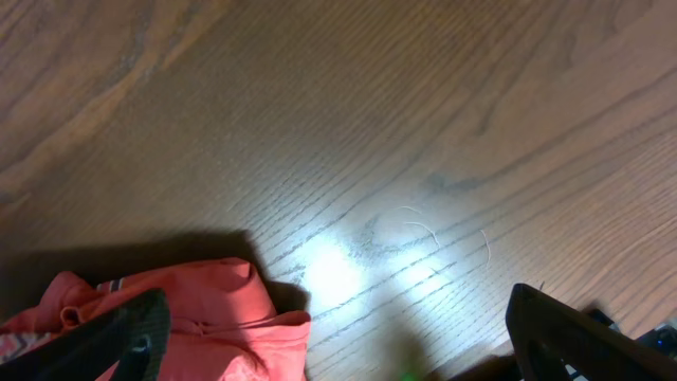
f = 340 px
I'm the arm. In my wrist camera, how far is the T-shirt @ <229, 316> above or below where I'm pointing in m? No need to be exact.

0.12 m down

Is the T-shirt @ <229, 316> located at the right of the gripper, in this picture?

no

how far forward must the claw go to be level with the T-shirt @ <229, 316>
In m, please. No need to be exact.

0.12 m

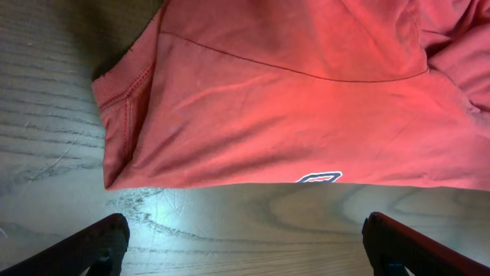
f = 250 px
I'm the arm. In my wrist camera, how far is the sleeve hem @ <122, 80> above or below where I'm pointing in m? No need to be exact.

0.04 m up

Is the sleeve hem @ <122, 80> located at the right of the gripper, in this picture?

no

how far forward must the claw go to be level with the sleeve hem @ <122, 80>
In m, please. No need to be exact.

0.08 m

